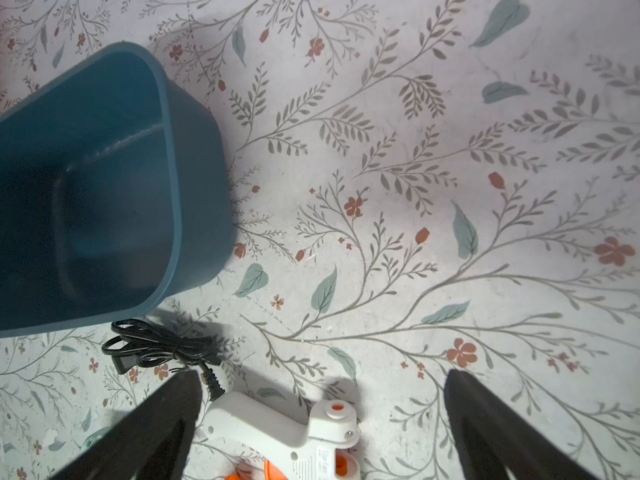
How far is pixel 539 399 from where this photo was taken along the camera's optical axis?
15.0 centimetres

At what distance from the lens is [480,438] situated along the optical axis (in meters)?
0.082

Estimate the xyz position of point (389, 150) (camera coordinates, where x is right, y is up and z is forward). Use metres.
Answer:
(0.046, 0.056, 0.178)

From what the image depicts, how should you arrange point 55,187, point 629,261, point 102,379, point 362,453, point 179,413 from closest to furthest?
1. point 179,413
2. point 629,261
3. point 362,453
4. point 102,379
5. point 55,187

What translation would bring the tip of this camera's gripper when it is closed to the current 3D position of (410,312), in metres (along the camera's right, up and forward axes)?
(0.057, 0.006, 0.077)

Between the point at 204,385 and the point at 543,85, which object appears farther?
the point at 204,385

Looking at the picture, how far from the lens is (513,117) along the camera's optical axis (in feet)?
0.506

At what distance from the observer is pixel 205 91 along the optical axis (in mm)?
232

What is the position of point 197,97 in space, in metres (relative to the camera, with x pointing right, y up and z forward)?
(-0.109, 0.118, 0.235)

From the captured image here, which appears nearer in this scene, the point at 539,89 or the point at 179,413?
the point at 179,413

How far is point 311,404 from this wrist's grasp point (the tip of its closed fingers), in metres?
0.119

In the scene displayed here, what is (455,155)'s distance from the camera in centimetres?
16.4

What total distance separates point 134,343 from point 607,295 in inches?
12.58

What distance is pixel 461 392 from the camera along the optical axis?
91 mm

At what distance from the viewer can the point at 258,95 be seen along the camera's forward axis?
0.700 feet

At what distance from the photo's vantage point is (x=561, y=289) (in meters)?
0.146

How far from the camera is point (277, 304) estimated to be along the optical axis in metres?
0.206

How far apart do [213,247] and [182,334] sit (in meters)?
0.097

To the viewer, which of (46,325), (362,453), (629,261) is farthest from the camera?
(46,325)

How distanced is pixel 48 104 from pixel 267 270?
0.214 m

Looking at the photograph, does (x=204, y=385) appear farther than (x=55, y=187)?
No

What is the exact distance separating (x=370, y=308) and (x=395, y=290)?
0.068 feet

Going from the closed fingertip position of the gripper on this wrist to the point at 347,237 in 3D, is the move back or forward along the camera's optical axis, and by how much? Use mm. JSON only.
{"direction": "forward", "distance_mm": 91}

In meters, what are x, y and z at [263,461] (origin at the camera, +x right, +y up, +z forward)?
(-0.044, -0.159, 0.211)

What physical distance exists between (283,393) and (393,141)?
0.613ft

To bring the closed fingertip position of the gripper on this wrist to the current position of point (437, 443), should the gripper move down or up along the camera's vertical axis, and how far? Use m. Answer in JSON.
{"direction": "down", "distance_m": 0.068}

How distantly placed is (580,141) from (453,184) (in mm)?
65
